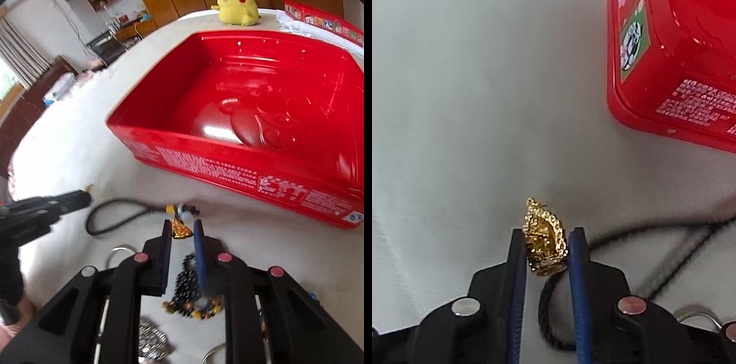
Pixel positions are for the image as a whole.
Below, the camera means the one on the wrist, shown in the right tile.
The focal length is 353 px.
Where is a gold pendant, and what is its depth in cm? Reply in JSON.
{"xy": [543, 237], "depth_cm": 12.4}
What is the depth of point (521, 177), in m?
0.15
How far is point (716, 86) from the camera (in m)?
0.14
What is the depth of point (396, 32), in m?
0.17
